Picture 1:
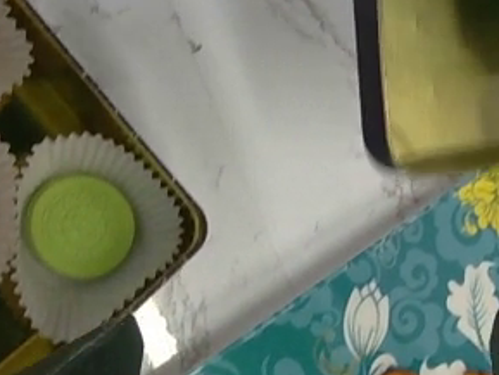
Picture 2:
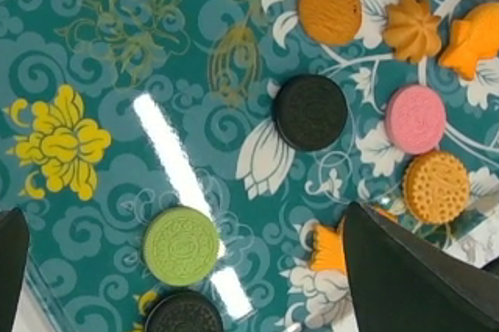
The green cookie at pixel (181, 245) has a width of 4.4 cm.
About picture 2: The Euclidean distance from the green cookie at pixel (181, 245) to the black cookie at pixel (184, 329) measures 4.7 cm.
